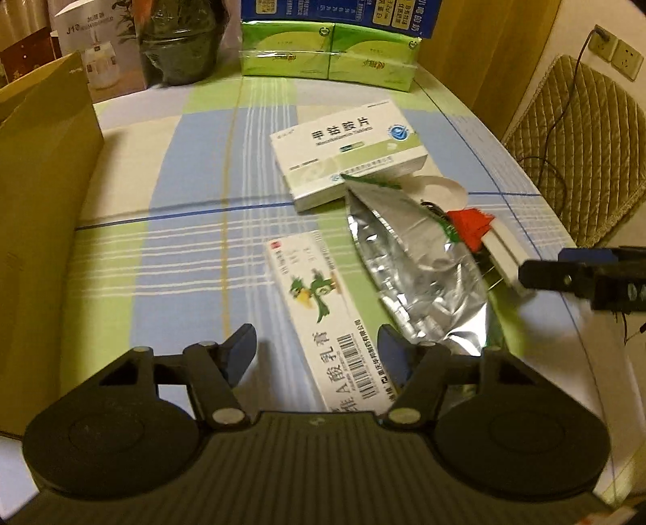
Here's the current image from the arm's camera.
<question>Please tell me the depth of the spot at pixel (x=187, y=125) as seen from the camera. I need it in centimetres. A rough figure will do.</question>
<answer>~31 centimeters</answer>
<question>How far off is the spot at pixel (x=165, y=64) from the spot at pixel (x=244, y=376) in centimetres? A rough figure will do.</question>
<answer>~42 centimeters</answer>
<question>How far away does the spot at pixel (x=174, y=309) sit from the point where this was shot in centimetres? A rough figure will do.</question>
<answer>~19 centimeters</answer>
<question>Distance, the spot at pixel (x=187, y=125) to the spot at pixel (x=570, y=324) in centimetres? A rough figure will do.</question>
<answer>~46 centimeters</answer>
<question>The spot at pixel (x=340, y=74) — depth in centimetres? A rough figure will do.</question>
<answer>~39 centimeters</answer>
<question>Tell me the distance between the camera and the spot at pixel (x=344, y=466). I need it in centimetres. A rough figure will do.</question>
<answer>~5 centimeters</answer>
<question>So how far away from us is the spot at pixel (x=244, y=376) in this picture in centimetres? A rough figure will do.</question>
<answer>~17 centimeters</answer>
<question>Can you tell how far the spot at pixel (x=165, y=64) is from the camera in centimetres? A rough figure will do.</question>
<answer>~33 centimeters</answer>
